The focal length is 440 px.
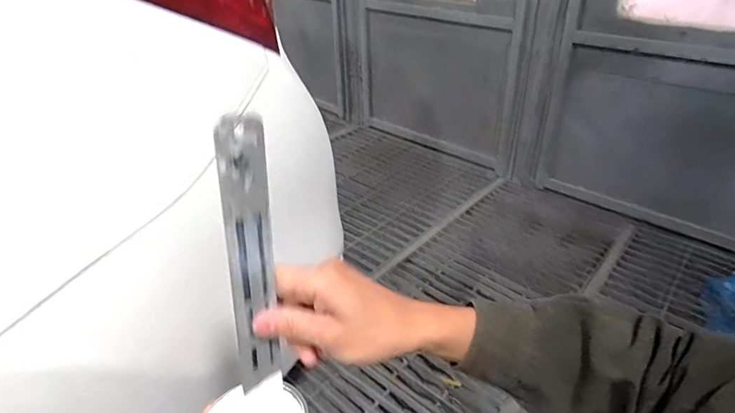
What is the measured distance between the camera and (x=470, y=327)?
0.339 meters

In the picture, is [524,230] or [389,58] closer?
[524,230]

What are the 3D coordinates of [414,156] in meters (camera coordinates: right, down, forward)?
(0.232, -0.246, 2.146)

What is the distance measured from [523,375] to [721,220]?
139.8cm

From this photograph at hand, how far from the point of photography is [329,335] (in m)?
0.322

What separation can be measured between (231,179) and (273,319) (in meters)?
0.111

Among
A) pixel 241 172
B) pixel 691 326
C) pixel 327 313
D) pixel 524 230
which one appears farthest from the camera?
pixel 524 230

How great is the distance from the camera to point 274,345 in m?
0.355

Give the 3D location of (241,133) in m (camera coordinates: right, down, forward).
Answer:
(-0.079, -0.046, 0.282)

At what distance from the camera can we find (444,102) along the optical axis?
190.1 centimetres

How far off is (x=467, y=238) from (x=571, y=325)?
1249mm

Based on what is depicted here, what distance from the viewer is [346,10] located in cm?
205.4

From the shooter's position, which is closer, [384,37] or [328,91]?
[384,37]

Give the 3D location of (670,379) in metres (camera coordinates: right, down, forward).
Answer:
(0.226, 0.129, 0.318)

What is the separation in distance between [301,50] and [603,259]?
5.805ft

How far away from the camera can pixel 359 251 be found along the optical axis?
1563 millimetres

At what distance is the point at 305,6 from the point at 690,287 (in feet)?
6.576

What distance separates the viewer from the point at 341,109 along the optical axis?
2.389 metres

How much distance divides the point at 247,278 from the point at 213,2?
35.7 centimetres

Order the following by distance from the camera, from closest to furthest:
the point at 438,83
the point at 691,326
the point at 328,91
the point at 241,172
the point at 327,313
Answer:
the point at 241,172 < the point at 327,313 < the point at 691,326 < the point at 438,83 < the point at 328,91

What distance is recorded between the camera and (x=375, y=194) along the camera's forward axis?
6.032ft

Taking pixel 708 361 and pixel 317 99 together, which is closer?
pixel 708 361

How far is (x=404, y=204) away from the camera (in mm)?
1770
